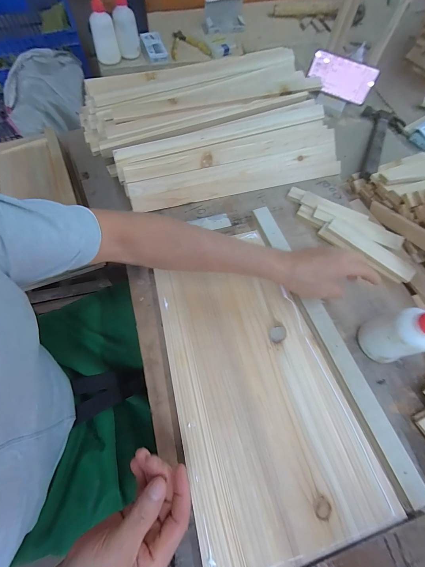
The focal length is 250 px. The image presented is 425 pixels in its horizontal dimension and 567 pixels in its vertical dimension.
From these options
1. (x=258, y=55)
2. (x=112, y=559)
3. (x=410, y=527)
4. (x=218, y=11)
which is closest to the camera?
(x=112, y=559)

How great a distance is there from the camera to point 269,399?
34.7 cm

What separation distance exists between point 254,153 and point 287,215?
0.477ft

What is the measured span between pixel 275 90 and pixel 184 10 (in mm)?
648

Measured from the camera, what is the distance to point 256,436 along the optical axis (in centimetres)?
32.9

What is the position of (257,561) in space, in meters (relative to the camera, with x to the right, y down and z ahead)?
(0.049, 0.305, 0.285)

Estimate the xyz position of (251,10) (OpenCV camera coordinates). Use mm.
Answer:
(129, -896, 823)

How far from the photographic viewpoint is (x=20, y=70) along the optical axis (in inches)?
40.61

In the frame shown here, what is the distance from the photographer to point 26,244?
0.750ft

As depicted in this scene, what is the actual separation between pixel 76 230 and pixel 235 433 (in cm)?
30.8

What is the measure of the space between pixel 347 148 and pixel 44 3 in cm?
208.8

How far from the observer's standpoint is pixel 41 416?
255 millimetres

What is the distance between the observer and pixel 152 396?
1.158 ft

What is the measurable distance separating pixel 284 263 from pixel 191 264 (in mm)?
121

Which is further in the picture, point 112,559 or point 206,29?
point 206,29

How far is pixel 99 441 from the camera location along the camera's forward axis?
1.218 ft

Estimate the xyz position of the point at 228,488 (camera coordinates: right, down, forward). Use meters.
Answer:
(0.020, 0.245, 0.308)

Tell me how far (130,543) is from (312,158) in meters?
0.66

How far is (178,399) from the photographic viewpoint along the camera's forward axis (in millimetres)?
350

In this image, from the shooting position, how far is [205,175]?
49.3 centimetres

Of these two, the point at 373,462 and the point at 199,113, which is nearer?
the point at 373,462

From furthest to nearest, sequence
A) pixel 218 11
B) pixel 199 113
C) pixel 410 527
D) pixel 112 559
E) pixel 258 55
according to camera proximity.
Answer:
1. pixel 218 11
2. pixel 258 55
3. pixel 199 113
4. pixel 410 527
5. pixel 112 559

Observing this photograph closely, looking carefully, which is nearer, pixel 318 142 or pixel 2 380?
pixel 2 380
